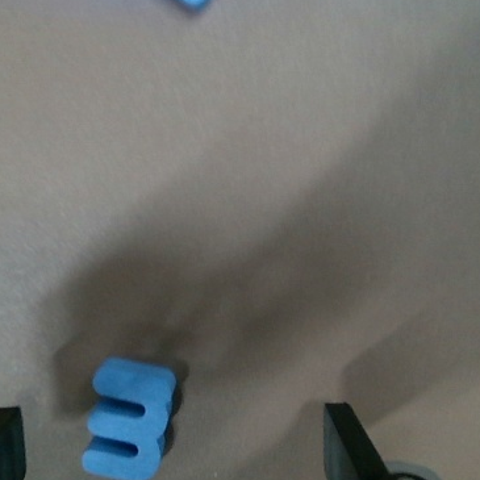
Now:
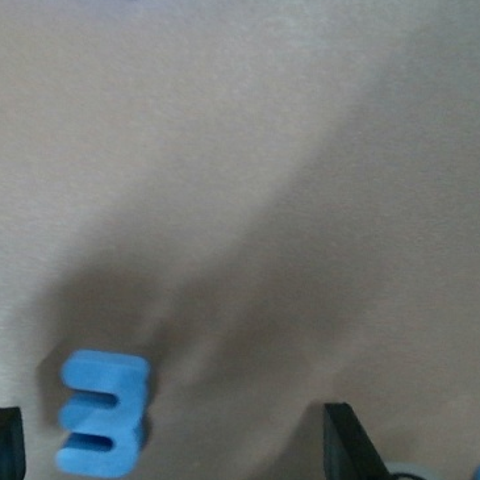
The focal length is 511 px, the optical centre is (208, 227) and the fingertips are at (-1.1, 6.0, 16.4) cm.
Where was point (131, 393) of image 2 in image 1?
[158, 403]
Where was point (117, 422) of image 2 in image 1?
[143, 431]
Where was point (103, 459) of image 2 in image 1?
[127, 464]
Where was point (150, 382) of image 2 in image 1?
[176, 393]
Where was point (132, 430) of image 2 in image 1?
[156, 438]
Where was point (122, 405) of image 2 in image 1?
[149, 415]
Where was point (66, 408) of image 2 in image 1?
[93, 412]
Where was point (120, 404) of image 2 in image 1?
[147, 414]
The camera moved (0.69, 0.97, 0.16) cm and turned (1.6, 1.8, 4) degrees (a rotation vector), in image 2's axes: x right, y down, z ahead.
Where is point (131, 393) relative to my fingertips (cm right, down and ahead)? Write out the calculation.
Match in image 1: (158, 403)
Lens distortion: small
Without the rotation = (158, 403) rotated by (-1.6, -1.8, -4) degrees = (154, 423)
Parallax in y = 423 − 393 = 30 px
Pixels from centre = 423 − 227 = 196 px
Depth = (focal length × move down − pixels from centre × move ahead) / parallax = (511 × 0.97 − 196 × 0.16) / 30 = (495.67 − 31.36) / 30 = 464.31 / 30 = 15.5 cm
Right of the camera = (x − centre x) × depth / focal length = (131 − 208) × 15.5 / 511 = -2.3 cm
Down from the camera = (y − centre y) × depth / focal length = (393 − 227) × 15.5 / 511 = 5.0 cm
From the fingertips = (right, down, depth) − fingertips = (-2.3, 5.0, 15.5) − (-1.1, 6.0, 16.4) = (-1.2, -1.0, -0.9) cm
Between the fingers? maybe
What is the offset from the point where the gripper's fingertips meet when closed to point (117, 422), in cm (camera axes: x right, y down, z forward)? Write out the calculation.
Match in image 1: (143, 431)
Lens distortion: small
Without the rotation = (143, 431) rotated by (-1.6, -1.8, -4) degrees = (141, 453)
Parallax in y = 453 − 422 = 31 px
Pixels from centre = 453 − 227 = 226 px
Depth = (focal length × move down − pixels from centre × move ahead) / parallax = (511 × 0.97 − 226 × 0.16) / 31 = (495.67 − 36.16) / 31 = 459.51 / 31 = 14.8 cm
Right of the camera = (x − centre x) × depth / focal length = (117 − 208) × 14.8 / 511 = -2.6 cm
Down from the camera = (y − centre y) × depth / focal length = (422 − 227) × 14.8 / 511 = 5.6 cm
From the fingertips = (right, down, depth) − fingertips = (-2.6, 5.6, 14.8) − (-1.1, 6.0, 16.4) = (-1.5, -0.4, -1.6) cm
Between the fingers? yes
